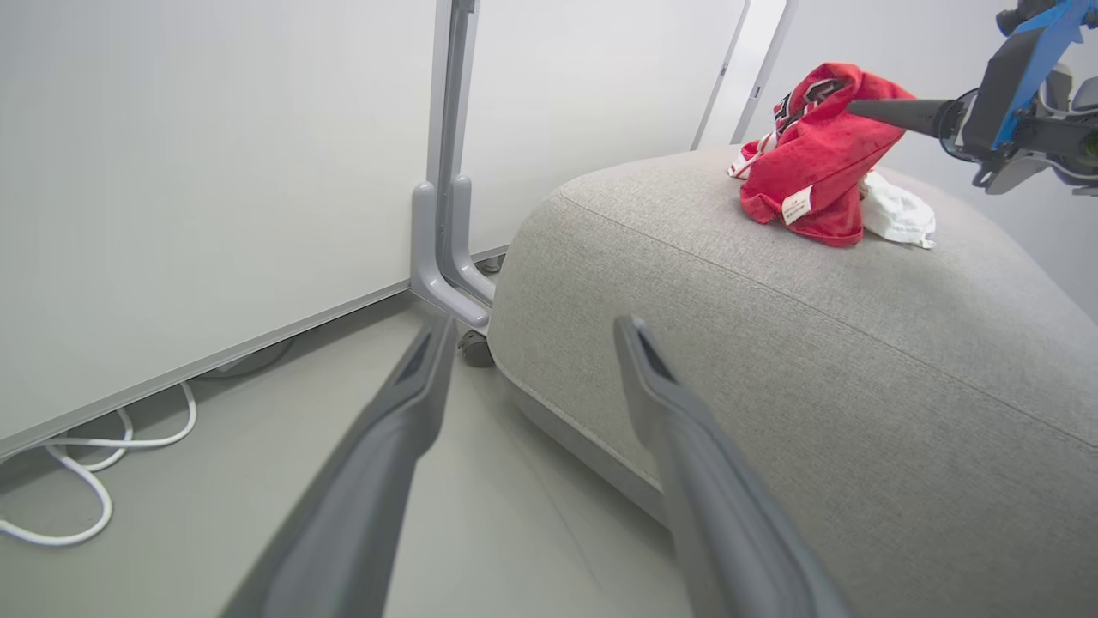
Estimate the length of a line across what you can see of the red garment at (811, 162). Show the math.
Real size ~ 14.5 cm
Opposite edges: (786, 228), (851, 63)
Apparent size = sqrt((851 - 786)**2 + (228 - 63)**2) = 177 px
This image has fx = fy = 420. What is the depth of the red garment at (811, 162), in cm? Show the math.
Depth = focal length * real size / apparent size = 420 * 14.5 / 177 = 34.4 cm
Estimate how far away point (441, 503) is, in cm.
47.3
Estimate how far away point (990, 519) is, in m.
0.245
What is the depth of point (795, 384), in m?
0.299
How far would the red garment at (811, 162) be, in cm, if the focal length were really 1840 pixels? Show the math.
Depth = focal length * real size / apparent size = 1840 * 14.5 / 177 = 150.7 cm
